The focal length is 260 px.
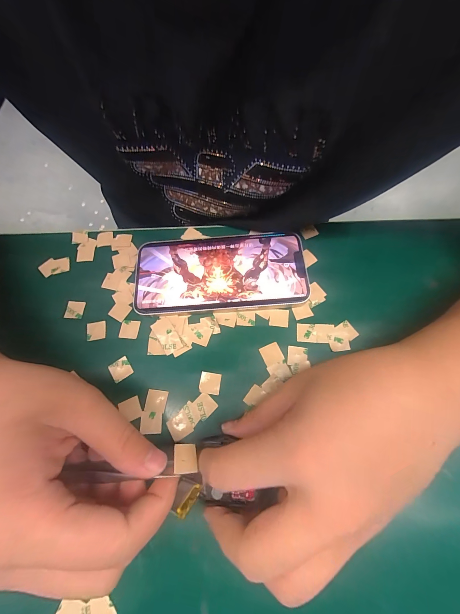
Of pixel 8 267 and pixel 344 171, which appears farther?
pixel 8 267

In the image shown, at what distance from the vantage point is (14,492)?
9.9 centimetres

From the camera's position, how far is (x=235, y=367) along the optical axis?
0.197 meters

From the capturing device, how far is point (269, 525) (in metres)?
0.115

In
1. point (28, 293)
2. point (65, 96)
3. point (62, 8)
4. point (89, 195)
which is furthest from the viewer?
point (89, 195)

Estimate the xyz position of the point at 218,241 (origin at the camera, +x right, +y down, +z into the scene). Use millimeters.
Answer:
(-10, -58, 231)

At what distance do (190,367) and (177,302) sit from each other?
53 mm

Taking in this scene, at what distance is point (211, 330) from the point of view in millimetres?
208

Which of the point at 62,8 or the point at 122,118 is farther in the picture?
the point at 122,118

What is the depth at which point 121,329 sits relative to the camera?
0.211m

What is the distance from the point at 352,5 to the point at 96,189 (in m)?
1.405

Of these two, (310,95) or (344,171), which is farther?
(344,171)

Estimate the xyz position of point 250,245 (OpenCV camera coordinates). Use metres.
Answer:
(0.018, -0.055, 0.229)

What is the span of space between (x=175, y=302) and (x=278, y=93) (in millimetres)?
154

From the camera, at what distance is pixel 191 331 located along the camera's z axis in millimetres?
208

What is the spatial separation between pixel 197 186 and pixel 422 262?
8.41 inches

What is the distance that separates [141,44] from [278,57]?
0.085m

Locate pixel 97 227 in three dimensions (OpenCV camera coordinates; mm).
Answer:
(-601, -357, 1164)

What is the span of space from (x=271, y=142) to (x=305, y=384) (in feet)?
0.522

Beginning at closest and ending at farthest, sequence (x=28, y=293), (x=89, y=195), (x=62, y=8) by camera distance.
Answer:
(x=62, y=8) → (x=28, y=293) → (x=89, y=195)

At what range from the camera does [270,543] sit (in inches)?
4.38

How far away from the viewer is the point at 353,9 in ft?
0.388

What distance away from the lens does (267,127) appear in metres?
0.170
